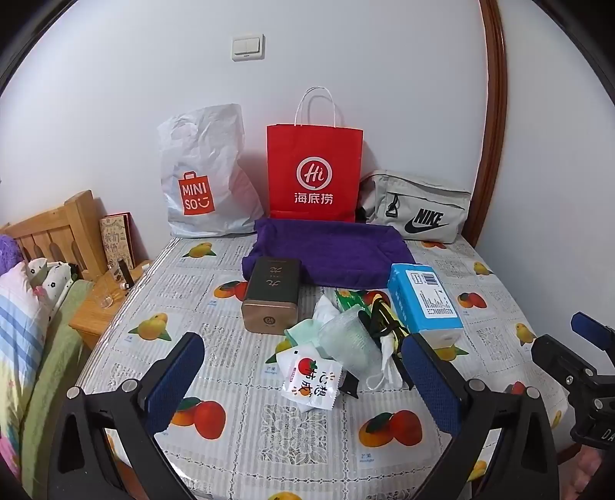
Input: Point to a white snack sachet, then give the depth in m.
Output: column 309, row 378, 0.254 metres
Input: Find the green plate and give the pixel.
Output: no green plate visible
Input: Say the depth of the dark tin box. I need it in m.
Output: ~0.335 metres
Input: At which pixel can you see a purple towel, and how far away, in m?
Output: column 330, row 252, 0.539 metres
Input: Is the distance from the camera to point column 208, row 332 smaller than the distance from the camera to point column 263, row 435? Write 1 for yes and 0 for no.
Output: 0
Input: Estimate how far the red paper bag at column 315, row 173 lies from point column 352, row 232 in the physical scene. I need it in m.
Output: ~0.177 metres
